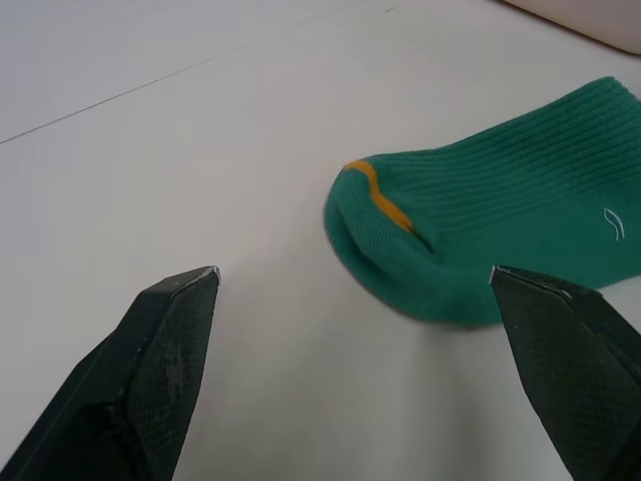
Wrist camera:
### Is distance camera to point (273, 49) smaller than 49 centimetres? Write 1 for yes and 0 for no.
1

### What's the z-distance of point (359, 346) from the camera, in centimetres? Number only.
11.2

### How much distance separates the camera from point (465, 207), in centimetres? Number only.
14.1

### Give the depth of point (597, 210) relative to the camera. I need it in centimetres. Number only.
14.7

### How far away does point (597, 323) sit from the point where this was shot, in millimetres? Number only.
66

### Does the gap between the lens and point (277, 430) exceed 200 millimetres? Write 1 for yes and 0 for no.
0

